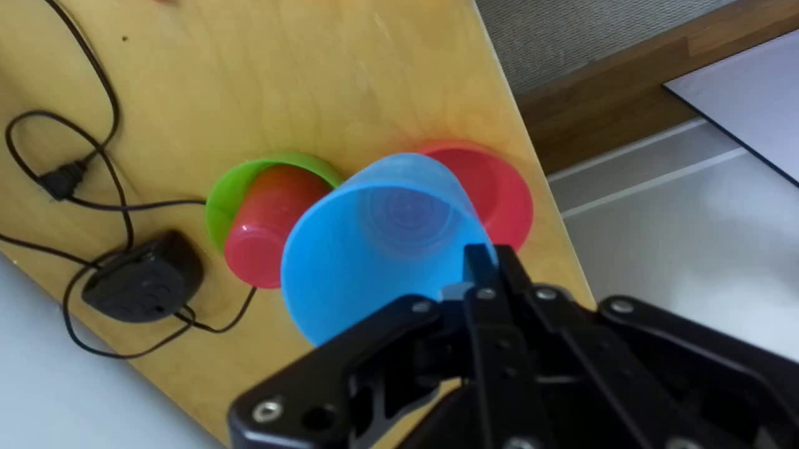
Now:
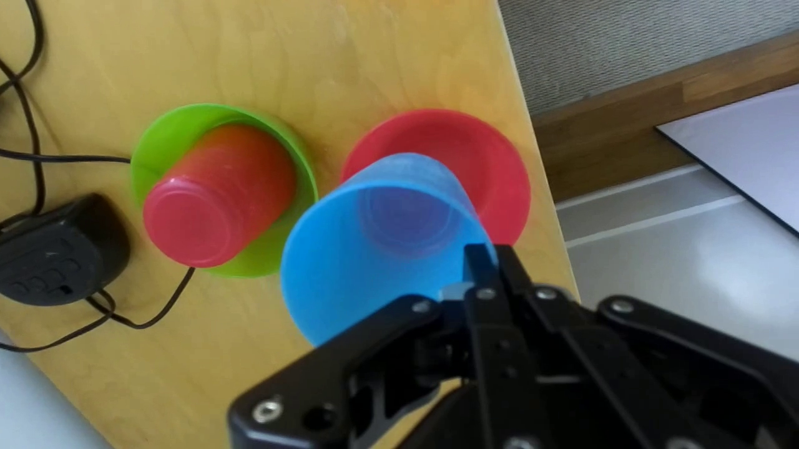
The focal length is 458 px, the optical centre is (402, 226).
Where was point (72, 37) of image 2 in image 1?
[143, 110]
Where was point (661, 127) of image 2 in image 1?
[668, 84]
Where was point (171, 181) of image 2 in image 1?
[245, 226]
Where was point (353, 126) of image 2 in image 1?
[379, 157]
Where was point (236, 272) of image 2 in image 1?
hidden
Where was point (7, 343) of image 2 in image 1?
[111, 352]
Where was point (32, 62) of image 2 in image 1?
[112, 133]
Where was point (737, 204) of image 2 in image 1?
[742, 157]
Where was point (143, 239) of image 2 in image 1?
[214, 263]
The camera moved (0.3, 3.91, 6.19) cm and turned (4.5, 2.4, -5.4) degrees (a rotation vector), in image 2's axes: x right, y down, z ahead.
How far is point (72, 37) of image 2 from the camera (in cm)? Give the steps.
Match in image 1: (143, 110)
Lens distortion: small
Without the rotation = (143, 110) rotated by (-4.5, -2.4, 5.4) degrees = (133, 121)
Shift in y = 121 - 37 = 84 px
Pixels from centre = 121 - 226 = -105 px
Depth = (focal length × move down - pixels from centre × move ahead) / shift = (458 × 3.91 - (-105) × 6.19) / 84 = (1790.78 - (-649.95)) / 84 = 2440.73 / 84 = 29.1 cm
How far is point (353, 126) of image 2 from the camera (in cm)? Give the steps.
Match in image 1: (379, 157)
Lens distortion: small
Without the rotation = (379, 157) rotated by (-4.5, -2.4, 5.4) degrees = (365, 191)
Shift in y = 191 - 126 = 65 px
Pixels from centre = 191 - 226 = -35 px
Depth = (focal length × move down - pixels from centre × move ahead) / shift = (458 × 3.91 - (-35) × 6.19) / 65 = (1790.78 - (-216.65)) / 65 = 2007.43 / 65 = 30.9 cm
